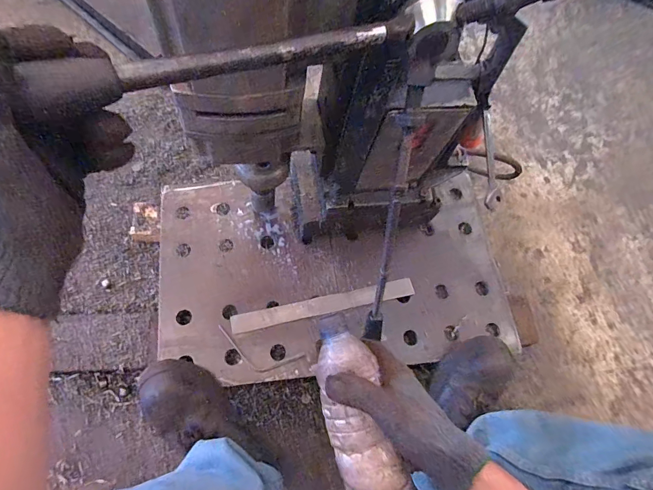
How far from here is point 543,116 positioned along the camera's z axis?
101.5 centimetres

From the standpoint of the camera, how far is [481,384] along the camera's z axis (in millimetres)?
616

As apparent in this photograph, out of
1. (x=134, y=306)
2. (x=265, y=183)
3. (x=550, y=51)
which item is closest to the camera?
(x=265, y=183)

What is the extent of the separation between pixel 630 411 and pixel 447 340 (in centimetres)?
42.5

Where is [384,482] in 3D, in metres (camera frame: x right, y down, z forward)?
(0.055, 0.232, 0.374)

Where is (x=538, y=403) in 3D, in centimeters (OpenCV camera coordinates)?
(39.5, 29.7, 73.7)

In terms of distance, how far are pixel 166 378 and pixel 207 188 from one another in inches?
14.00

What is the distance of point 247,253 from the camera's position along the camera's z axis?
2.226 ft

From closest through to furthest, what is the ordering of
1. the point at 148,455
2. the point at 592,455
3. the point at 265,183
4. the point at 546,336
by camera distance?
the point at 592,455 → the point at 265,183 → the point at 148,455 → the point at 546,336

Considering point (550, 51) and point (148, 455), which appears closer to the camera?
point (148, 455)

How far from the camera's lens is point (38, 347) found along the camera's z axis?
20.2 cm

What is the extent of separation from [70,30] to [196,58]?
1.041 m

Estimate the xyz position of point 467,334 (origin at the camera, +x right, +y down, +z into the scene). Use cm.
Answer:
(24.0, 15.3, 66.9)

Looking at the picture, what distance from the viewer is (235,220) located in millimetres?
699

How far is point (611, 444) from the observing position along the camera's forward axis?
421mm

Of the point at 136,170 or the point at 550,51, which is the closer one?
the point at 136,170

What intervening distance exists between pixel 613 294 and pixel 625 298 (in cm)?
2.5

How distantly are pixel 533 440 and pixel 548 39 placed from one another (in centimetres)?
110.8

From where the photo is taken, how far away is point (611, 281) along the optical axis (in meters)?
0.868

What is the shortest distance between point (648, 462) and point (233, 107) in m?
0.511

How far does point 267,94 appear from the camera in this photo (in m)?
0.351

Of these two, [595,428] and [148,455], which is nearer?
[595,428]

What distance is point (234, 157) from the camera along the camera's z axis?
434 mm
